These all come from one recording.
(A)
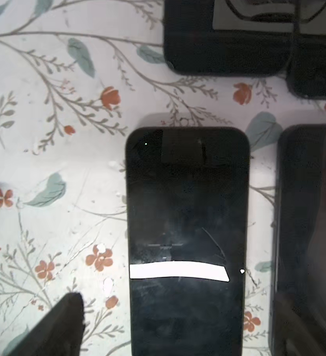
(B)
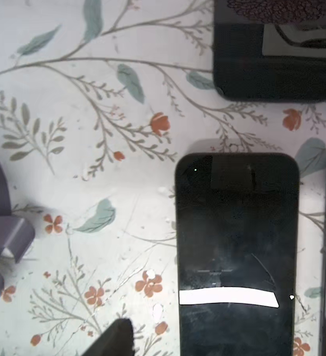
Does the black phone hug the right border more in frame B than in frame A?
yes
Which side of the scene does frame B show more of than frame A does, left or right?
left
